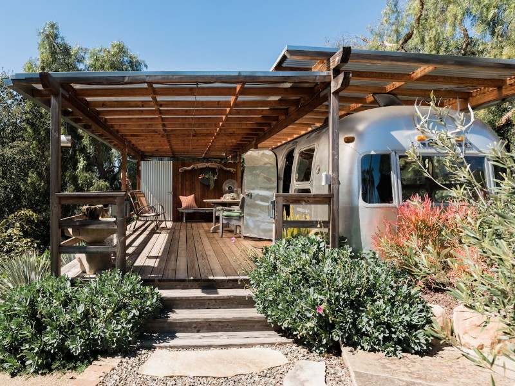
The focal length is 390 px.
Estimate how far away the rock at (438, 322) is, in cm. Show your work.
Endpoints: (428, 303), (451, 335)
Actual size ≈ 37.9 cm
Size in the image = √((451 − 428)² + (335 − 303)²) = 39 px
Distance from the camera = focal length × actual size / size in the image = 390 × 37.9 / 39 = 379.0 cm
